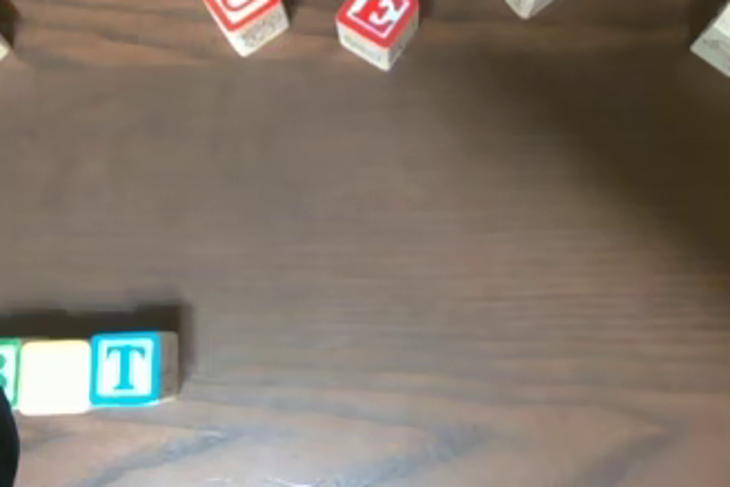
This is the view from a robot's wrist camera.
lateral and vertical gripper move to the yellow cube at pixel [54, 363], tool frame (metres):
0.13 to the left, 0.14 down
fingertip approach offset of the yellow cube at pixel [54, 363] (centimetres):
17
